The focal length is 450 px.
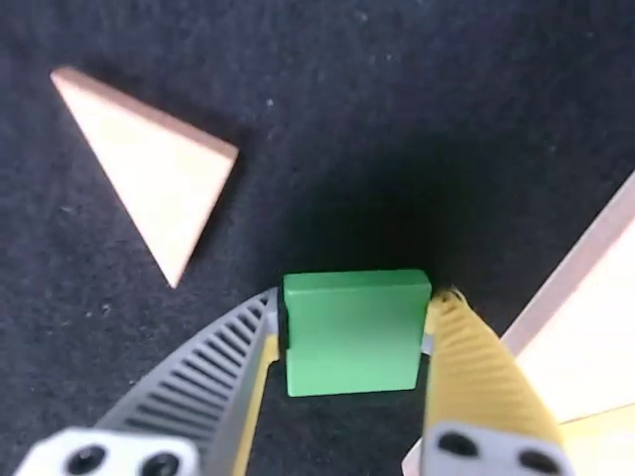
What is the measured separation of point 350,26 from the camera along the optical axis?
0.082 metres

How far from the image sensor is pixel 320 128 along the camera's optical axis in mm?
91

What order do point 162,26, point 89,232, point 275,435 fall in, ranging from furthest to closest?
point 275,435 → point 89,232 → point 162,26

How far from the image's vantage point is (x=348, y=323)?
111 mm

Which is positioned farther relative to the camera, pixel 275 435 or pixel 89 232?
pixel 275 435

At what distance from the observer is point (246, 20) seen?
82 mm

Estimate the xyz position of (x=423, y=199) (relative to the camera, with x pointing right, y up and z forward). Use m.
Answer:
(0.026, 0.007, 0.100)

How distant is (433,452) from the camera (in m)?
0.072

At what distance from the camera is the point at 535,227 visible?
0.102 metres

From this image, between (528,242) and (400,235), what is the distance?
0.095 ft

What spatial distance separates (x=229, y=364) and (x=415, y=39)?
0.074m

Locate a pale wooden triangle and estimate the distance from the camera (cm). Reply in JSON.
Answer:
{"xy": [150, 169], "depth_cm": 8.7}

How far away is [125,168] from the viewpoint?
87mm

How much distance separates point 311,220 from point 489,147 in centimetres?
4.1

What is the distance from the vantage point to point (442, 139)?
92 millimetres

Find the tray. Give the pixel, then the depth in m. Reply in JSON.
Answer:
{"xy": [585, 298], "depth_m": 0.107}

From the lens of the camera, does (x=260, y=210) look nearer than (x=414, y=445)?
Yes

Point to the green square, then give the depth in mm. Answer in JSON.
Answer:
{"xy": [352, 332], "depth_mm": 113}

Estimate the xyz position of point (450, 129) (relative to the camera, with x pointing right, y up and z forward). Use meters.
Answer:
(0.029, 0.021, 0.091)
